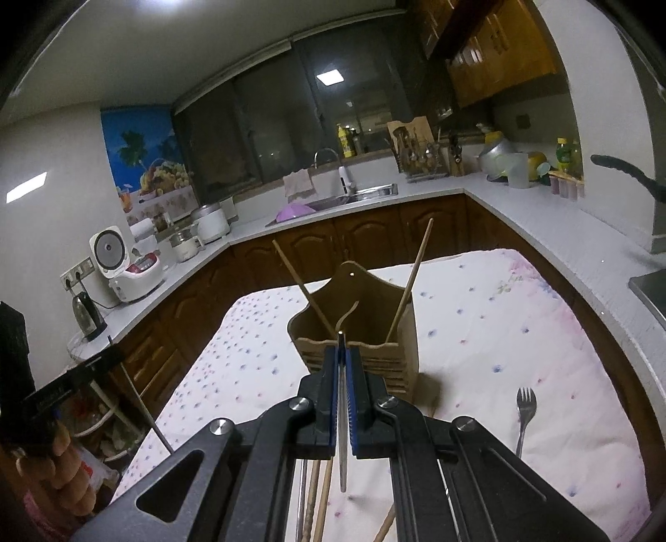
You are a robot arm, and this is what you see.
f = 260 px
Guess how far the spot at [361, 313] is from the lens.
32.8 cm

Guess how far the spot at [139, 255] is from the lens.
132.6 cm

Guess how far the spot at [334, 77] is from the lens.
148.9 cm

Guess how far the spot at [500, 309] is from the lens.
39.9 cm

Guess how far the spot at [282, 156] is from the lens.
187.1 cm

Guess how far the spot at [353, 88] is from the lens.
151.2 cm

